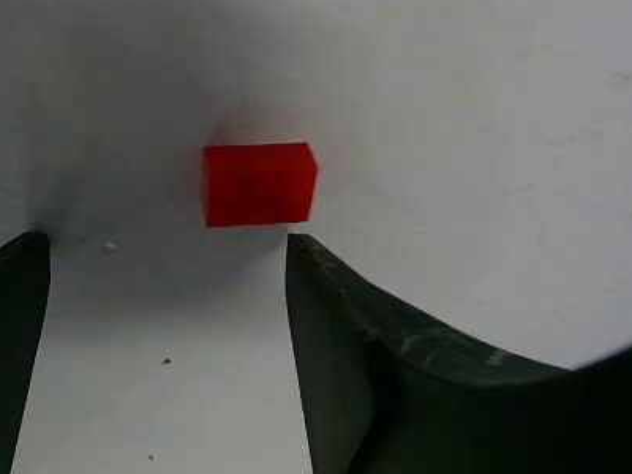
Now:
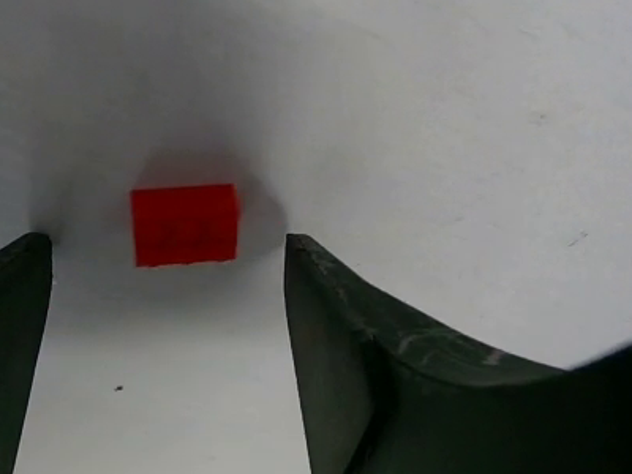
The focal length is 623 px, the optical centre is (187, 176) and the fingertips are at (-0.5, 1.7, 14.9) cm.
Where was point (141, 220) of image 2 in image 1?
[214, 178]
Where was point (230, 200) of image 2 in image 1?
[304, 159]
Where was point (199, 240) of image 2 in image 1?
[274, 199]
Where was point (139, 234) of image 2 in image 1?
[212, 194]
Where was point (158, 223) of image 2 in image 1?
[233, 181]
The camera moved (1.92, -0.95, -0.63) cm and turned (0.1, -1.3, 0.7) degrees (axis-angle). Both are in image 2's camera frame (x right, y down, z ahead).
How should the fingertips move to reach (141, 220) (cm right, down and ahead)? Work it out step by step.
Same point in image 1: (214, 178)
Lens distortion: small
With the camera's turn undone = (214, 178) rotated by (-0.1, 1.3, -0.7) degrees = (228, 179)
Disparity in x = 228 − 141 = 87 px
Pixels from centre = 228 − 187 = 41 px
Depth = (focal length × move right − pixels from centre × move ahead) / disparity = (623 × 1.92 − 41 × (-0.63)) / 87 = (1196.16 − (-25.83)) / 87 = 1221.99 / 87 = 14.0 cm
Right of the camera = (x − centre x) × depth / focal length = (141 − 187) × 14.0 / 623 = -1.0 cm
Down from the camera = (y − centre y) × depth / focal length = (220 − 176) × 14.0 / 623 = 1.0 cm
Offset = (right, down, depth) − fingertips = (-1.0, 1.0, 14.0) − (-0.5, 1.7, 14.9) = (-0.5, -0.7, -0.9) cm
Would the fingertips close on that exact spot? maybe
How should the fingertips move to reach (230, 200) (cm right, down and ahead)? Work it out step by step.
Same point in image 1: (304, 159)
Lens distortion: small
With the camera's turn undone = (304, 159) rotated by (-0.1, 1.3, -0.7) degrees = (318, 158)
Disparity in x = 318 − 230 = 88 px
Pixels from centre = 318 − 187 = 131 px
Depth = (focal length × move right − pixels from centre × move ahead) / disparity = (623 × 1.92 − 131 × (-0.63)) / 88 = (1196.16 − (-82.53)) / 88 = 1278.69 / 88 = 14.5 cm
Right of the camera = (x − centre x) × depth / focal length = (230 − 187) × 14.5 / 623 = 1.0 cm
Down from the camera = (y − centre y) × depth / focal length = (200 − 176) × 14.5 / 623 = 0.6 cm
Offset = (right, down, depth) − fingertips = (1.0, 0.6, 14.5) − (-0.5, 1.7, 14.9) = (1.5, -1.1, -0.4) cm
Would the fingertips close on that exact spot? maybe
